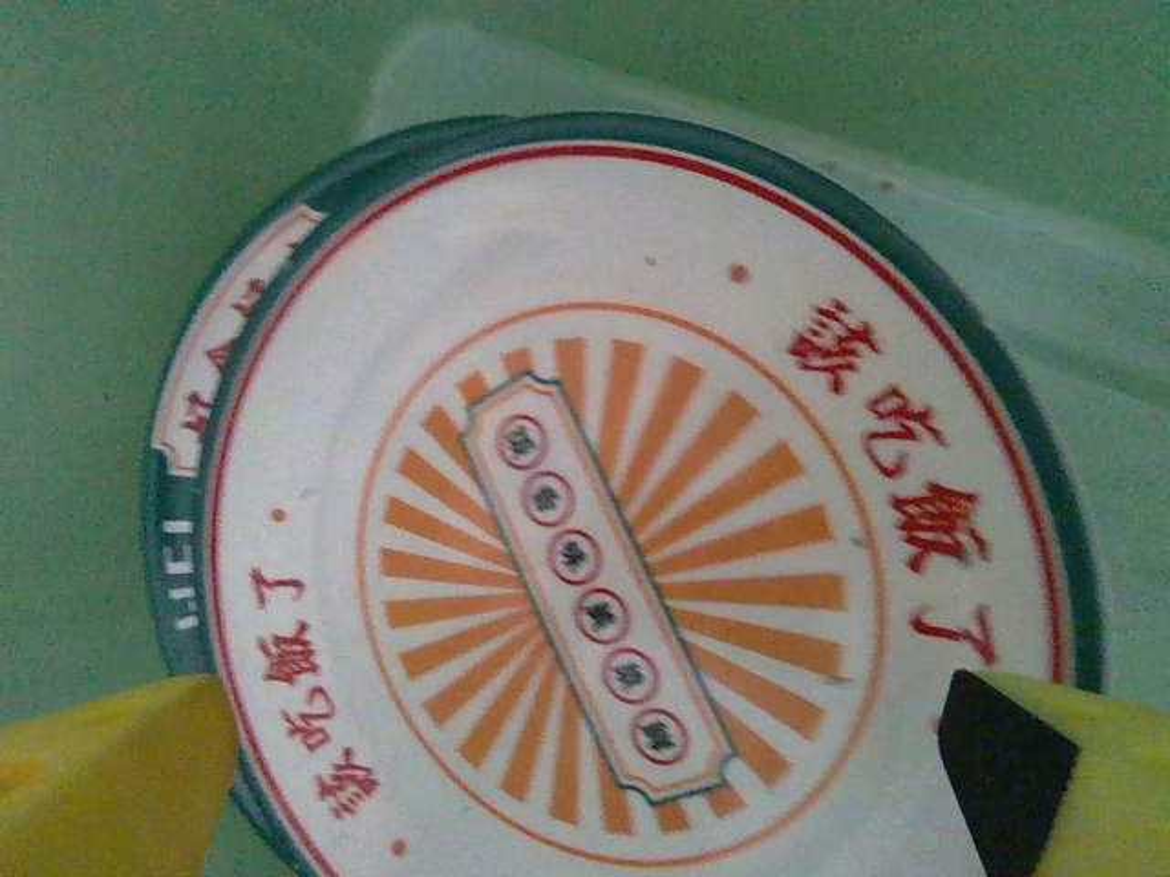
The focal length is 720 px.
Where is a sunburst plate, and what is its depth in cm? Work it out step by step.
Location: (604, 550)
Opposite edges: (207, 494), (1070, 498)
Size in pixels = √((1070 - 207)² + (498 - 494)²) = 863 px
Actual size ≈ 16.8 cm
Depth = focal length × actual size / size in pixels = 720 × 16.8 / 863 = 14.0 cm
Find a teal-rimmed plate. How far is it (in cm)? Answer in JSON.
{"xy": [174, 483], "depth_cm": 16.8}
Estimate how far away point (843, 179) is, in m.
0.161
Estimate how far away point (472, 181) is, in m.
0.132
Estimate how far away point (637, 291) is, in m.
0.129
